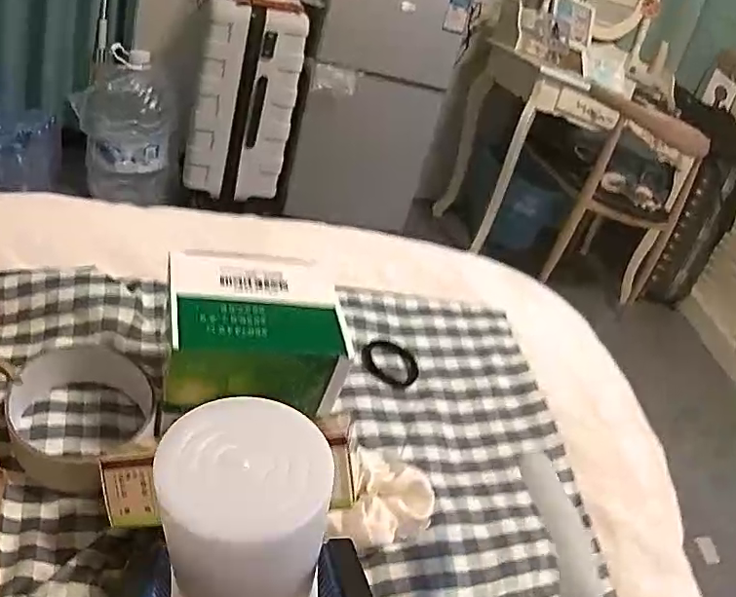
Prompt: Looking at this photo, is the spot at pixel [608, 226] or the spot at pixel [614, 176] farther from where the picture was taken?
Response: The spot at pixel [608, 226]

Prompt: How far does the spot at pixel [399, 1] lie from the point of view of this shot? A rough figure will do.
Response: About 1.5 metres

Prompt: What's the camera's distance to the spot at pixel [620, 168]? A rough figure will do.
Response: About 1.6 metres

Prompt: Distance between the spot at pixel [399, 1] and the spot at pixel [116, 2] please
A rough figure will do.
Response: About 0.9 metres

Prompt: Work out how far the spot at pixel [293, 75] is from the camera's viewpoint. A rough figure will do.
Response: About 1.5 metres

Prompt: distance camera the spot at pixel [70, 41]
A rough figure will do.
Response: About 1.7 metres

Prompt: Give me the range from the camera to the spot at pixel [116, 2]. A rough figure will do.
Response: About 1.6 metres

